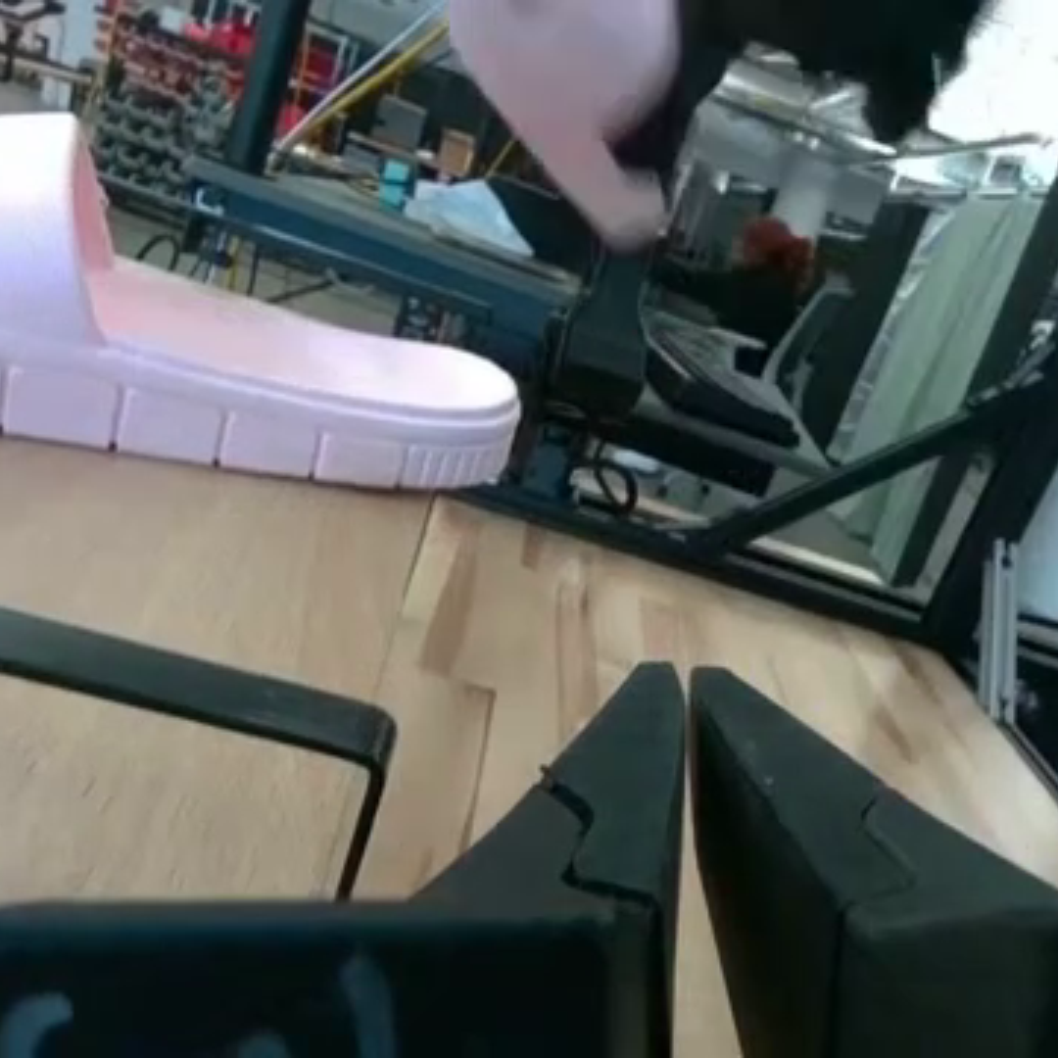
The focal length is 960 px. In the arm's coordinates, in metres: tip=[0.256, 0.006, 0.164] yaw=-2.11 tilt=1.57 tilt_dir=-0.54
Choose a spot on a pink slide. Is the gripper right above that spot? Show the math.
Pink slide: pixel (568, 60)
Going straight down, the gripper lands: below the picture
Offset right in the picture ≈ -0.058 m
Offset up in the picture ≈ 0.330 m
Picture right, in the arm's axes = (cos(yaw), sin(yaw)) = (cos(-2.11), sin(-2.11)) = (-0.513, -0.858)
Picture up, in the arm's axes = (-sin(yaw), cos(yaw)) = (0.858, -0.513)
Move = offset right * picture right + offset up * picture up = -0.058 * (-0.513, -0.858) + 0.330 * (0.858, -0.513) = (0.313, -0.120) m
Target = tip + move = (0.256, 0.006) + (0.313, -0.120) = (0.569, -0.114) m
Length of the move = sqrt(0.313^2 + (-0.120)^2) = 0.335 m
Lined up (within 0.02 m)? 0.335 >= 0.02, so no
